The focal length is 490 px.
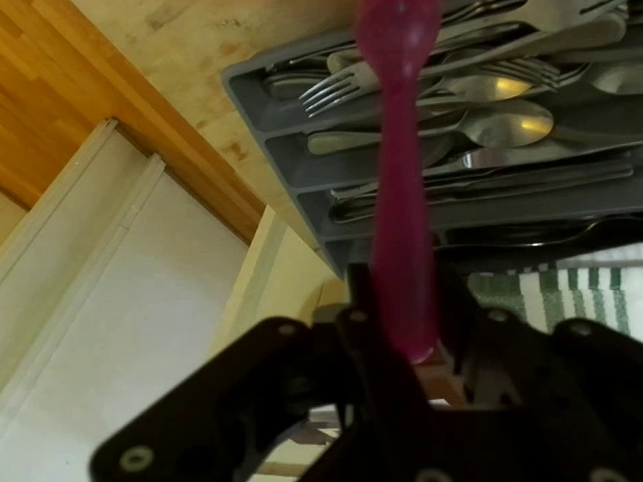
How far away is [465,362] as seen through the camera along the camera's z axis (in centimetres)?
13.3

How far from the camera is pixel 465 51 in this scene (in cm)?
31.4

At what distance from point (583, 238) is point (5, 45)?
6.496 ft

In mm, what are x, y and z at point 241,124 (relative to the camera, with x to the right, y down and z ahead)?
(-72, -105, 441)

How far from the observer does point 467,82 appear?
13.31 inches

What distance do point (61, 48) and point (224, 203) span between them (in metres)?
0.81

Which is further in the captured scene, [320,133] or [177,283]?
[177,283]

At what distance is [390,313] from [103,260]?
1544 millimetres

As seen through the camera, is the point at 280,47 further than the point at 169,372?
No

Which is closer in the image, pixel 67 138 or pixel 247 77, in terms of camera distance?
pixel 247 77

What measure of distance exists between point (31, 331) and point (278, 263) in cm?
86.7

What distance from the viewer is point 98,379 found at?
1411 mm

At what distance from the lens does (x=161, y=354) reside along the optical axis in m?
1.63

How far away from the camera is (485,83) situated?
0.33 metres

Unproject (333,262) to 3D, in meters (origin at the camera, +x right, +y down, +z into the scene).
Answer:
(0.012, 0.022, 0.497)

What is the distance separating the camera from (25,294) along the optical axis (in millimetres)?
1346

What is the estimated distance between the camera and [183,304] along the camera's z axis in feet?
5.89
